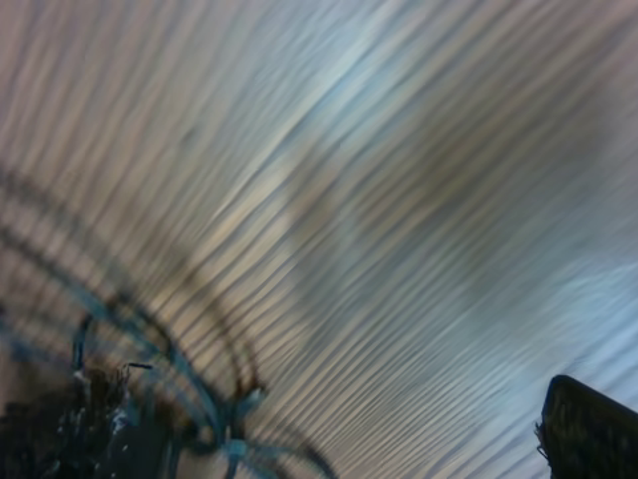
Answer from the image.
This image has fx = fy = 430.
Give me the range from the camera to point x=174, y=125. That's 7.6 inches.
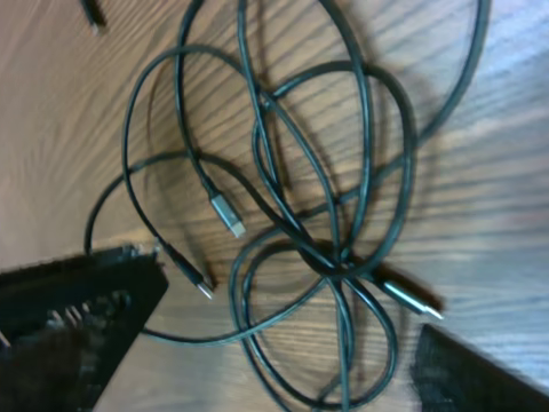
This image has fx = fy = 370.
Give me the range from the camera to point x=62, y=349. That's 2.9 inches.
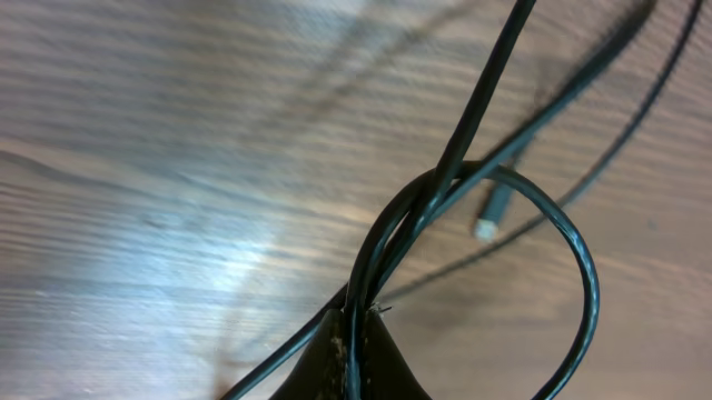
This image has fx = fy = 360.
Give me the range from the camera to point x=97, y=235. That's 7.0 inches.
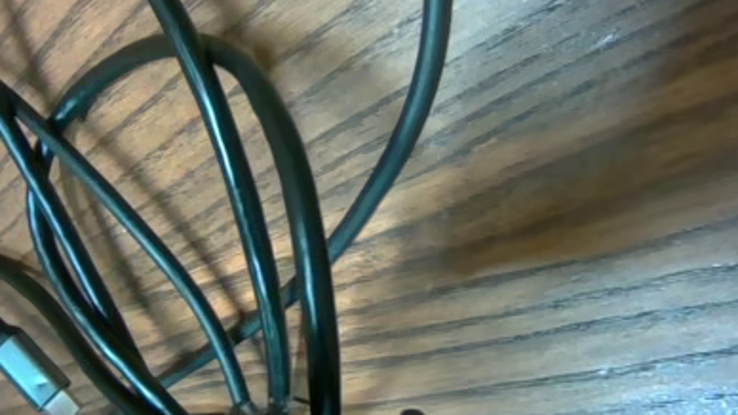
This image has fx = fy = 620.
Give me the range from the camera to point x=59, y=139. That's 5.3 inches.
